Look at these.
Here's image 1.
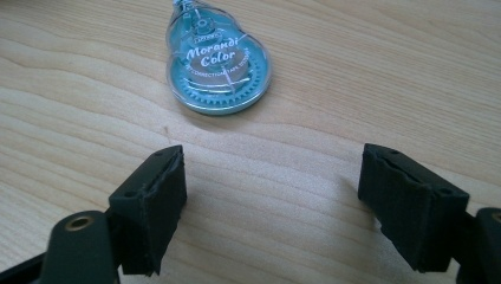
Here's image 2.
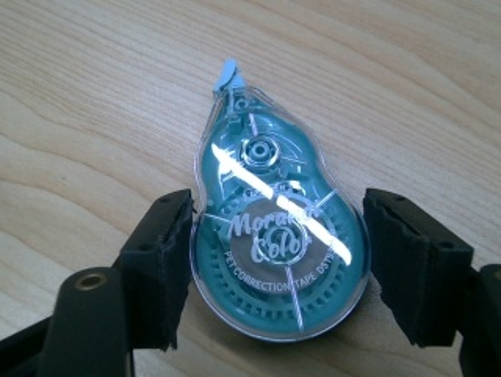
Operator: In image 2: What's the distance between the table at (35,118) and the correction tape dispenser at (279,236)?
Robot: about 11.1cm
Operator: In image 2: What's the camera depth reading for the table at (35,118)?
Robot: about 13.1cm
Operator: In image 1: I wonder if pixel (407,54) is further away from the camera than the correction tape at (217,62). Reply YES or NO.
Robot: YES
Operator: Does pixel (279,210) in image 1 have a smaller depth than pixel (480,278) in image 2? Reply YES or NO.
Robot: NO
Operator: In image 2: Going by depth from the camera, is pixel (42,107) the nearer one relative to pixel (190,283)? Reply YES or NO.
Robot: NO
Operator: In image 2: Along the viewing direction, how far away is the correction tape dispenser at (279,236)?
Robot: about 8.0cm
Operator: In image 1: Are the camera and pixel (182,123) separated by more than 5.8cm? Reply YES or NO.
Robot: YES
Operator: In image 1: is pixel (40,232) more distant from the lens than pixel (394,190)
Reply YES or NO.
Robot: YES
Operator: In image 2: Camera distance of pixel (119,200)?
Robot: about 11.9cm
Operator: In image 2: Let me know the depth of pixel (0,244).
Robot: about 11.4cm
